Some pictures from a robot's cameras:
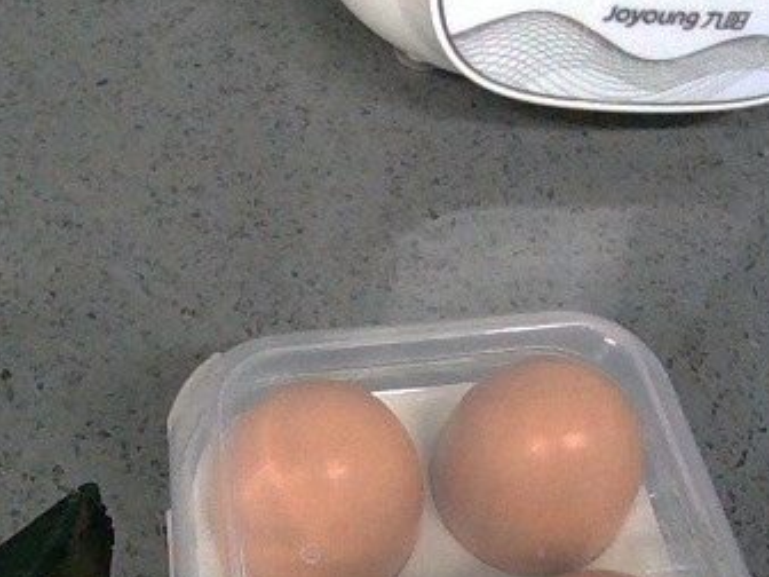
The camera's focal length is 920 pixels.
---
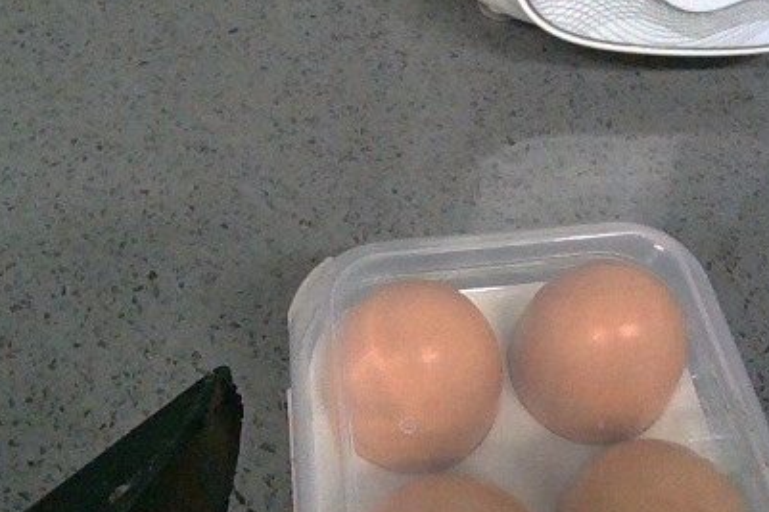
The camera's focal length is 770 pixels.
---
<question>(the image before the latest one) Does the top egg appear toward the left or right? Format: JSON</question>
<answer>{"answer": "right"}</answer>
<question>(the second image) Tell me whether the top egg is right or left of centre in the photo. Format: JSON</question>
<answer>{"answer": "right"}</answer>
